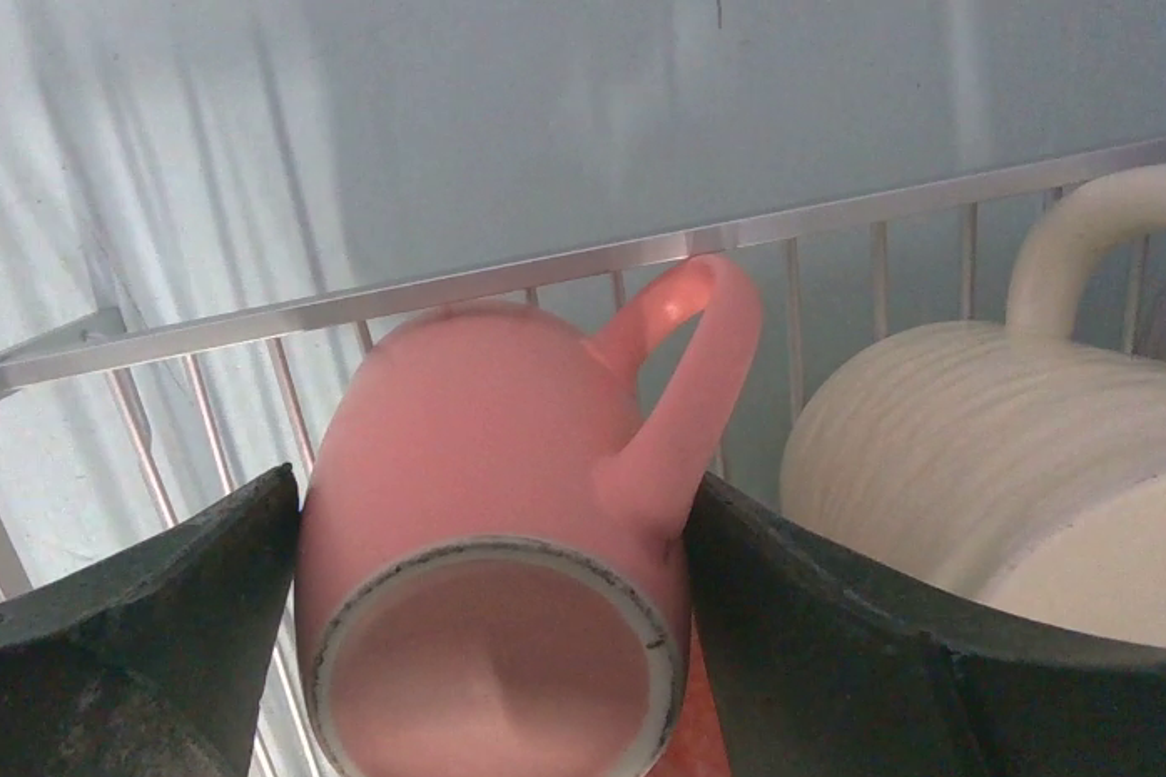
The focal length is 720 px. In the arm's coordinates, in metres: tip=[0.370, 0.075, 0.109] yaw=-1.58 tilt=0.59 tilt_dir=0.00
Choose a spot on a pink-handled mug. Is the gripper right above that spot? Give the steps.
Pink-handled mug: at (491, 605)
Spot straight below the gripper: (487, 483)
Offset right in the image ≈ 0.001 m
Offset up in the image ≈ 0.003 m
Image right, in the arm's axes = (cos(yaw), sin(yaw)) = (cos(-1.58), sin(-1.58)) = (-0.009, -1.000)
Image up, in the arm's axes = (-sin(yaw), cos(yaw)) = (1.000, -0.009)
Move = offset right * image right + offset up * image up = 0.001 * (-0.009, -1.000) + 0.003 * (1.000, -0.009) = (0.003, -0.001) m
Goal = tip + move = (0.370, 0.075) + (0.003, -0.001) = (0.373, 0.074) m
Length of the move = sqrt(0.003^2 + (-0.001)^2) = 0.003 m
Lined up (within 0.02 m)? 0.003 < 0.02, so yes
